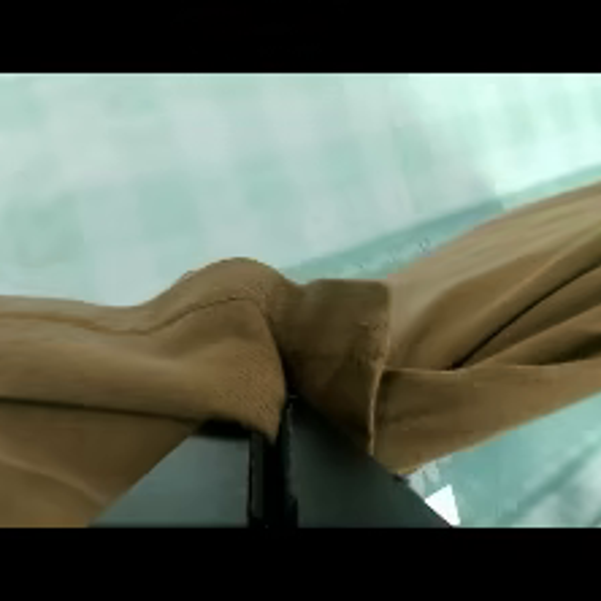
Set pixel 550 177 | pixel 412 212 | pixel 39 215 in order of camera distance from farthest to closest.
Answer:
pixel 550 177 > pixel 412 212 > pixel 39 215

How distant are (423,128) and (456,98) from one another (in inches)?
2.09

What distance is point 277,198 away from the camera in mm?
445

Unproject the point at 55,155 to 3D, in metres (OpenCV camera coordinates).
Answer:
(-0.138, -0.082, 0.364)

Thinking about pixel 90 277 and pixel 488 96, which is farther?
pixel 488 96

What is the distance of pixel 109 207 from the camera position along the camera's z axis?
14.84 inches

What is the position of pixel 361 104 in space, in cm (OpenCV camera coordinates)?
(4.6, -15.0, 50.0)

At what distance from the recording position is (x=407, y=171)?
51.8cm

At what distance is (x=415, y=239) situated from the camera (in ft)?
1.685

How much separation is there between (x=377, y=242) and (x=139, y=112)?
0.642 feet

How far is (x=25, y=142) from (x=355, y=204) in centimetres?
23.2

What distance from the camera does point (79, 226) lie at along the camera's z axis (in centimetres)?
36.5

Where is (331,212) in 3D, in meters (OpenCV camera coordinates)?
(0.022, -0.063, 0.470)

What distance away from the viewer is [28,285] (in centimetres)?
34.4

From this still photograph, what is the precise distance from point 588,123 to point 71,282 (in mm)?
549

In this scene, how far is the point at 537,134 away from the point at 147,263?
41.4 cm

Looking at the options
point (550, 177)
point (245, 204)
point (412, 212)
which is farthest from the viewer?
point (550, 177)

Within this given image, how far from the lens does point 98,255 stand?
36.9 centimetres

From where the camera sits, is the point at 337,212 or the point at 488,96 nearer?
the point at 337,212

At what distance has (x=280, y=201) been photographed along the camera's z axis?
1.462 feet

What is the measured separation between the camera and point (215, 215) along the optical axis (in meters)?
0.416

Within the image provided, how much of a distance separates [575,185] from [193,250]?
1.372ft
